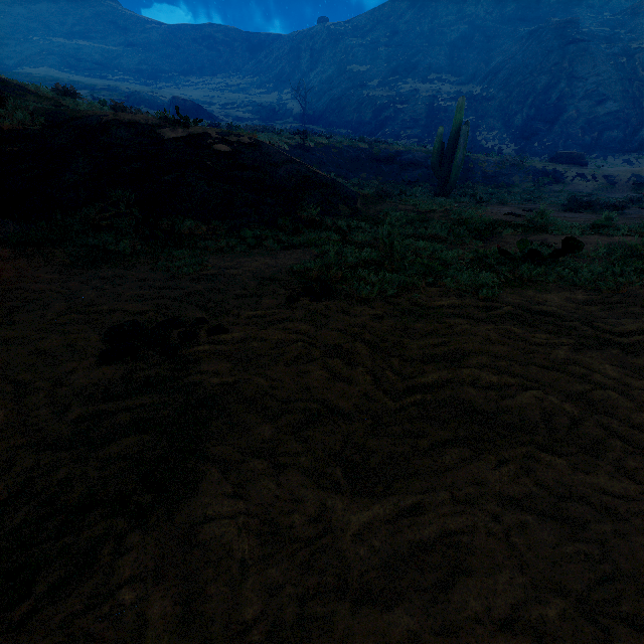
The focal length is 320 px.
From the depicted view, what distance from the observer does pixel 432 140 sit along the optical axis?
131 ft

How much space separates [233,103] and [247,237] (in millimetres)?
67239

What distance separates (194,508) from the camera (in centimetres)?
112

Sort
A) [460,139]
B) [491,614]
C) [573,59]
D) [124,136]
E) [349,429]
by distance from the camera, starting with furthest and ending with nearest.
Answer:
1. [573,59]
2. [460,139]
3. [124,136]
4. [349,429]
5. [491,614]

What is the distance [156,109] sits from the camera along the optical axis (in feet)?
153

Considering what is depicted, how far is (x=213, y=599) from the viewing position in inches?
34.5

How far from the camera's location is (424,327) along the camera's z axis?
2557 mm

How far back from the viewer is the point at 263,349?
86.9 inches

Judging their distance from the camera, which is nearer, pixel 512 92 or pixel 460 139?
pixel 460 139

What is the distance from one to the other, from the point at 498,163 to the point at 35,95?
84.2ft

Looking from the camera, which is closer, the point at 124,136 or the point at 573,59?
the point at 124,136

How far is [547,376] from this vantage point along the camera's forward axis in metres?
1.91

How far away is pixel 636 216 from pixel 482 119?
38.9 m

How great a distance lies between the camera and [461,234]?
6.80 metres

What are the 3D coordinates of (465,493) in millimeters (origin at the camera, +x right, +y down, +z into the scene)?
(521, 623, 1169)

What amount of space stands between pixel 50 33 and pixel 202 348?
117 m

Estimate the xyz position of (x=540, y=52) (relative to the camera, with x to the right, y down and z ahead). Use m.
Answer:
(29.18, -35.89, 42.94)

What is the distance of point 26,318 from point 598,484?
3.81 m

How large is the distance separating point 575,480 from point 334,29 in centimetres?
9431

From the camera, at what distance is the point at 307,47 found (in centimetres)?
7250

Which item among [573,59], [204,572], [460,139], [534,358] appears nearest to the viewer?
[204,572]

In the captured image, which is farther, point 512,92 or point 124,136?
point 512,92

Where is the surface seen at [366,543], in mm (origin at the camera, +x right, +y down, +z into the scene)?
(141, 699, 1015)
